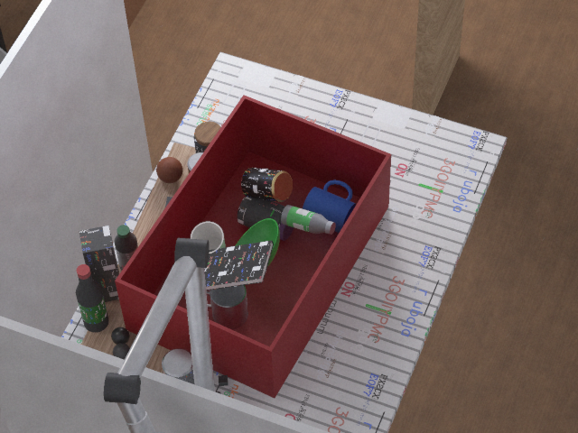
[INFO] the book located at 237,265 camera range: 3.5 meters
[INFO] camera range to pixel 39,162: 3.9 meters
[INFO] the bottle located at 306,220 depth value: 3.6 meters
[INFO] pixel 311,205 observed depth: 3.7 meters
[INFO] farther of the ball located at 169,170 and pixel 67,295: pixel 67,295
